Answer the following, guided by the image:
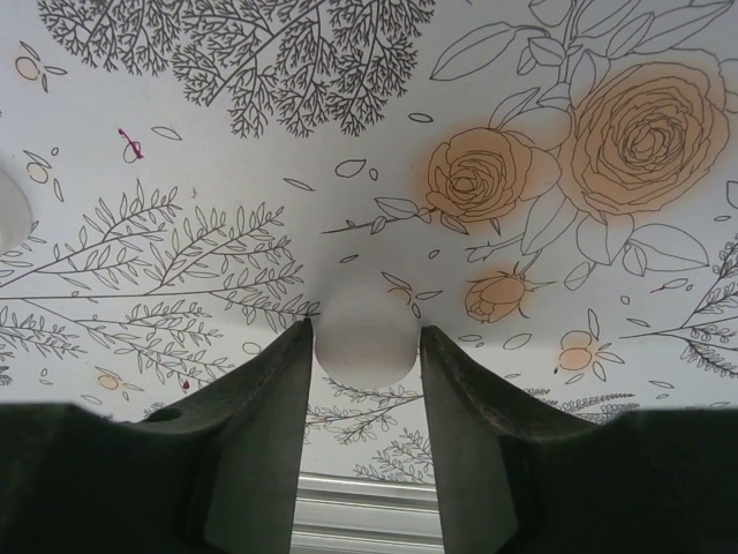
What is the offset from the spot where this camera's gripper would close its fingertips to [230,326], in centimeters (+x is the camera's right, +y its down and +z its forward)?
(-4.6, -0.2, 0.4)

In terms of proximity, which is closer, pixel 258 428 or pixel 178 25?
pixel 258 428

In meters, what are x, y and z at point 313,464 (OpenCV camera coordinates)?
(-0.025, 0.080, 0.192)

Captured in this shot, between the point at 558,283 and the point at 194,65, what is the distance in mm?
116

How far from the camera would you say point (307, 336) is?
0.135 metres

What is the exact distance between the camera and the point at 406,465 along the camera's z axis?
18.8 centimetres

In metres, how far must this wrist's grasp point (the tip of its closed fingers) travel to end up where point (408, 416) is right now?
0.044

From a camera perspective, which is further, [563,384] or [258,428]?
[563,384]

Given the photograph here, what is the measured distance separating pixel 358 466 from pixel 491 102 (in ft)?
0.496

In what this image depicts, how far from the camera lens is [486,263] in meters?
0.134

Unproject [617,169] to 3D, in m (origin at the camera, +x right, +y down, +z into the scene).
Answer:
(0.064, -0.027, 0.117)

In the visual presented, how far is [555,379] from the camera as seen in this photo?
0.157 meters

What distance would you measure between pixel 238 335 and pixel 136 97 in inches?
3.10

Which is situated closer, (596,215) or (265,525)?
(265,525)

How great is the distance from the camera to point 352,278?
0.140 metres

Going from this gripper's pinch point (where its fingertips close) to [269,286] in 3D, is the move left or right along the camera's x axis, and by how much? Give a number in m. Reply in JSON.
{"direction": "left", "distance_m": 0.031}

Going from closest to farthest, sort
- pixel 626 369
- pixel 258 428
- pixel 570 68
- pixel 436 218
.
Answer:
pixel 258 428, pixel 570 68, pixel 436 218, pixel 626 369

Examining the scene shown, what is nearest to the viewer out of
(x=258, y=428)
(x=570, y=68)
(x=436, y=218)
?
(x=258, y=428)

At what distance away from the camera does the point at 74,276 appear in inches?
5.76

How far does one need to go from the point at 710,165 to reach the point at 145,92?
0.145 metres

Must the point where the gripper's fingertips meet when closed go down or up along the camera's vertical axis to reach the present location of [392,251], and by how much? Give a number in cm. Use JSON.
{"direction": "up", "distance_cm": 2.6}

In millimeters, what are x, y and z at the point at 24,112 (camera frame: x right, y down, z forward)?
(-91, -43, 119)

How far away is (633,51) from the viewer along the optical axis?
10.2cm

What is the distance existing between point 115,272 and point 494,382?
0.397ft

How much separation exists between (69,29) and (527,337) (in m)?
0.152

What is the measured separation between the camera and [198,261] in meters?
0.140

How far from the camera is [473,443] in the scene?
7.3cm
